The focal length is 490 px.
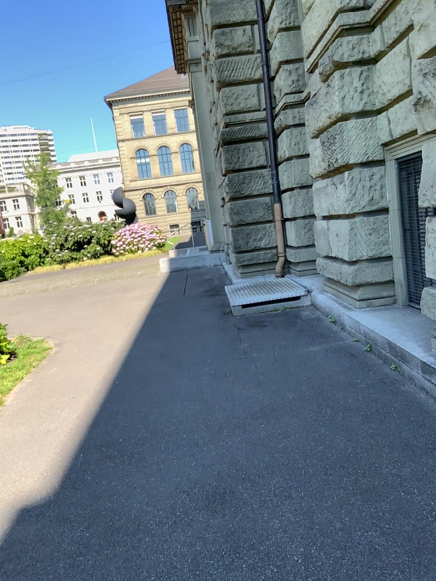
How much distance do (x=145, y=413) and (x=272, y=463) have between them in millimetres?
1348

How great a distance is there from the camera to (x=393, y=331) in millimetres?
4418

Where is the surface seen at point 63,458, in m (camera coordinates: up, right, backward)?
(-1.18, -1.03, -3.28)

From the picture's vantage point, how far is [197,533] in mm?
2334

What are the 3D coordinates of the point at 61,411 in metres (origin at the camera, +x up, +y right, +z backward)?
(-1.09, -1.34, -4.19)

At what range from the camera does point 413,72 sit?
3.37 meters

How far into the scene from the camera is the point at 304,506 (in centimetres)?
242

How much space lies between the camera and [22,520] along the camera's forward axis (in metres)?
2.64

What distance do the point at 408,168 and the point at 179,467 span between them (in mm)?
3629

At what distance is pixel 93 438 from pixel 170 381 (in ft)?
3.61

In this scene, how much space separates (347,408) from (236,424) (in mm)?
801

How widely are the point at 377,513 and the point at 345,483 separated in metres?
0.29

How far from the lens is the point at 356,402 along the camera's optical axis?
11.7ft

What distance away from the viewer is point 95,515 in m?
2.59

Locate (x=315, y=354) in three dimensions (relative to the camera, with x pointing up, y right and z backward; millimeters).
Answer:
(-688, 970, -4781)

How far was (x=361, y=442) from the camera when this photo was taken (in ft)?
9.72

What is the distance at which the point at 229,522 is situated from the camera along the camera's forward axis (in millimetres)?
2383

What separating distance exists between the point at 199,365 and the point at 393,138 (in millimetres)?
2894
